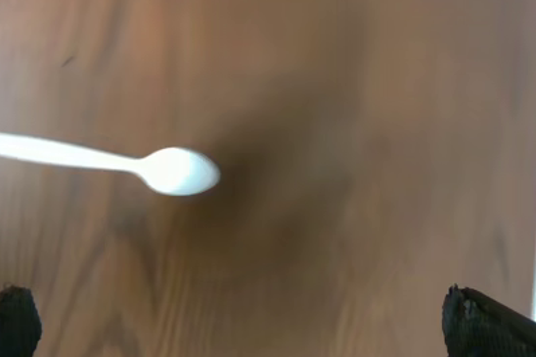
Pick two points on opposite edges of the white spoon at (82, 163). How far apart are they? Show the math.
Real size ≈ 15.6 cm
Edge pixels: (7, 157), (217, 175)
Size in pixels = √((217 − 7)² + (175 − 157)²) = 211 px
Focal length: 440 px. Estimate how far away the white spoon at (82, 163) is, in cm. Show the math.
Distance from the camera = focal length × real size / size in pixels = 440 × 15.6 / 211 = 32.5 cm
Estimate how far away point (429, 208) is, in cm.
48.1
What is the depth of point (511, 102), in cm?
53.4
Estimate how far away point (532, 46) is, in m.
0.548
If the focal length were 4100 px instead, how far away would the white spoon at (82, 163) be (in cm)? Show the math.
Distance from the camera = focal length × real size / size in pixels = 4100 × 15.6 / 211 = 303.1 cm
